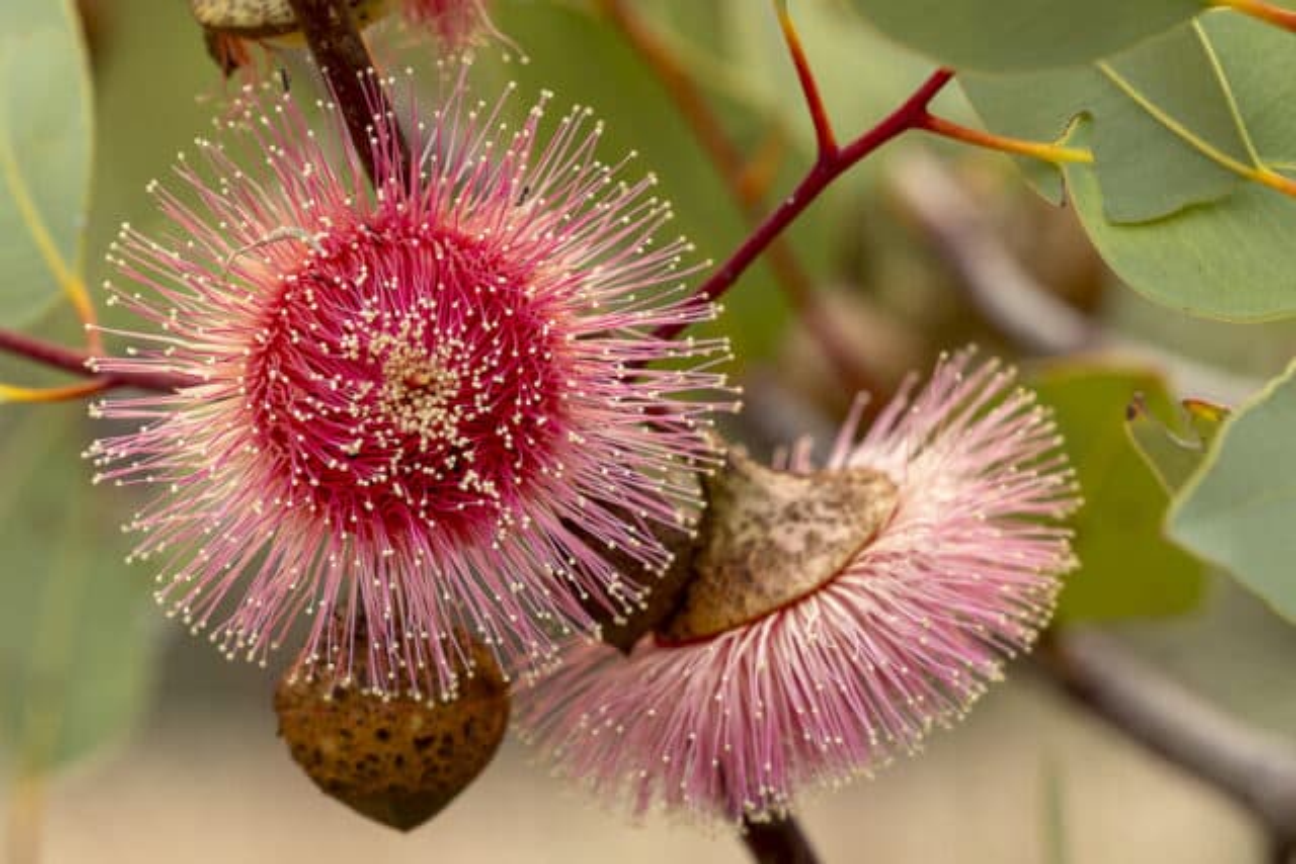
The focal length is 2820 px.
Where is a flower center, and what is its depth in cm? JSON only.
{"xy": [408, 383], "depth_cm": 24.5}
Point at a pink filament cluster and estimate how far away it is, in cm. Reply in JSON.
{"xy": [410, 391], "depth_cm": 24.5}
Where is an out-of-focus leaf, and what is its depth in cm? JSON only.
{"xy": [1116, 500], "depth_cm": 36.8}
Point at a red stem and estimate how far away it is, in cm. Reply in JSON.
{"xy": [817, 187], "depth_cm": 24.0}
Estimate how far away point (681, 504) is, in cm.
25.1
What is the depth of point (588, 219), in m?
0.245
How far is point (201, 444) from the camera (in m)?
0.248
